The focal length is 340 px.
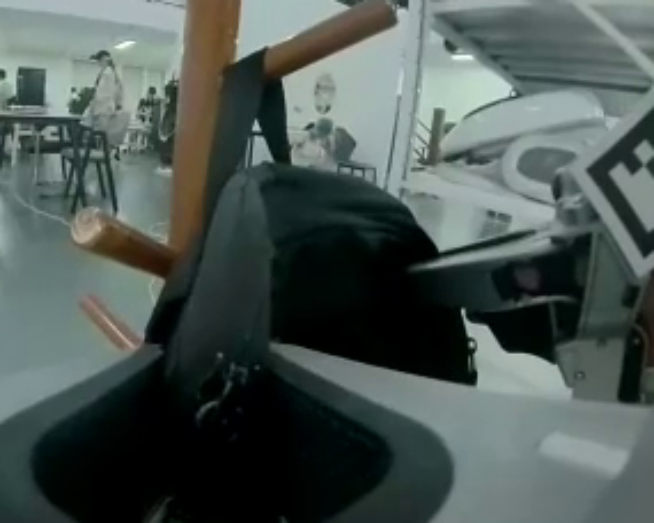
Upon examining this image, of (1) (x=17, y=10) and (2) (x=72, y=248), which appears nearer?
(2) (x=72, y=248)

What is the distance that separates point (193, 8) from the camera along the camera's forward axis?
14.5 cm

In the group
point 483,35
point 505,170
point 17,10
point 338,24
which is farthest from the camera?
point 17,10

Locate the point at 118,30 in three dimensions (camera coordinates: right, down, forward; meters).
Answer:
(-3.202, -3.732, 4.057)

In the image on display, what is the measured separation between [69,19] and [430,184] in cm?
585.2

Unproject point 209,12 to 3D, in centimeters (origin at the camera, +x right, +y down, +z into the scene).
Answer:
(-5.5, -13.3, 14.6)

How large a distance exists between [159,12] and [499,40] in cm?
587.5

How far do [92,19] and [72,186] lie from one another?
363.1 cm

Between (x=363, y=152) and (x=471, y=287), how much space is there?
4.561m

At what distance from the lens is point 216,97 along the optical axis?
0.540ft

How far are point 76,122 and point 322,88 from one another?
3385 millimetres

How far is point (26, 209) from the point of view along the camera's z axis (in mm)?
1874

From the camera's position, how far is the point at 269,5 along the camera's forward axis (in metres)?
4.635

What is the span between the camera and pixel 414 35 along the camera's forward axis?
0.726 meters

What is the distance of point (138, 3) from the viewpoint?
4.026m

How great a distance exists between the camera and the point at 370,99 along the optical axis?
4.398 m

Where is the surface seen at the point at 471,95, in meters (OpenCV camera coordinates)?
(2.204, -2.244, 4.766)

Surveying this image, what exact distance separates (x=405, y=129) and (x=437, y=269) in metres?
0.681

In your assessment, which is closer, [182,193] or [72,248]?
[182,193]

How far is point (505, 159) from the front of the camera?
0.740 m

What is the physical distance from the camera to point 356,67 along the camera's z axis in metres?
4.371

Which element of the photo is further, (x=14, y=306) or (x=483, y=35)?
(x=14, y=306)

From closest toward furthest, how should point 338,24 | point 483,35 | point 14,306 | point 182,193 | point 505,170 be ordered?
point 338,24, point 182,193, point 505,170, point 483,35, point 14,306
